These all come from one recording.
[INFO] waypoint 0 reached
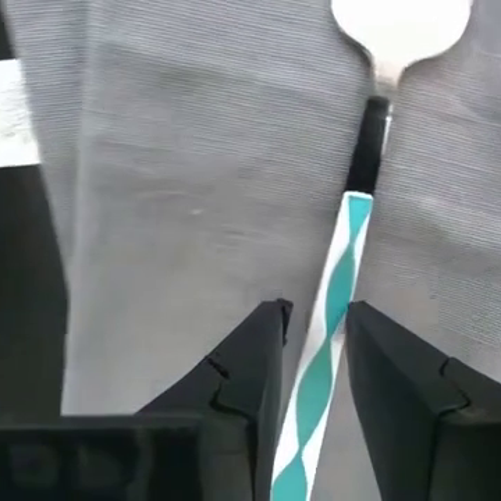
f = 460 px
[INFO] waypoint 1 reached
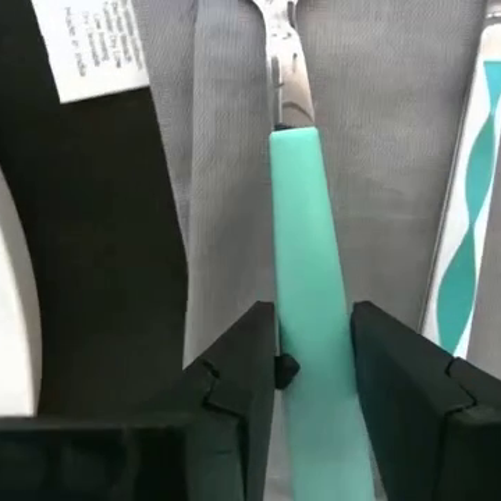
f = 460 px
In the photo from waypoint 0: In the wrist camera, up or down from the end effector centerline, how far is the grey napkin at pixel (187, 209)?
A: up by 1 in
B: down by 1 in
A
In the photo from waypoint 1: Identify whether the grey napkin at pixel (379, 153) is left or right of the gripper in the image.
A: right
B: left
A
